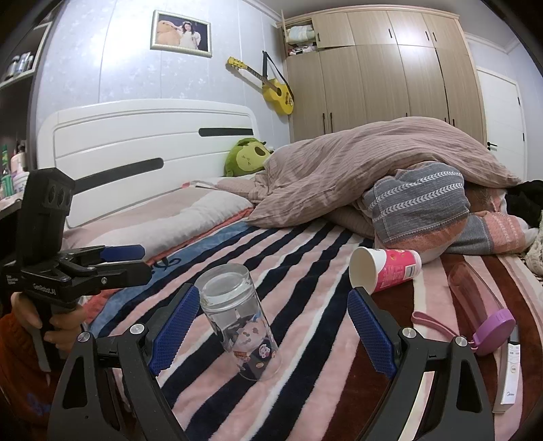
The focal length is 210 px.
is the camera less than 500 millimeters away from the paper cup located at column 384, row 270 Yes.
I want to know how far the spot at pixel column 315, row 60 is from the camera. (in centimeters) 162.0 centimeters.
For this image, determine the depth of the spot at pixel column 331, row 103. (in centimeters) Roughly 176.2 centimeters.
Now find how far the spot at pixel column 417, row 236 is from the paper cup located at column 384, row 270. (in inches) ~5.6 inches
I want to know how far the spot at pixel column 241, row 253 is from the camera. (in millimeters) About 498 millimeters from the camera.
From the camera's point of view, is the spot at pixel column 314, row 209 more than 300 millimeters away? Yes.
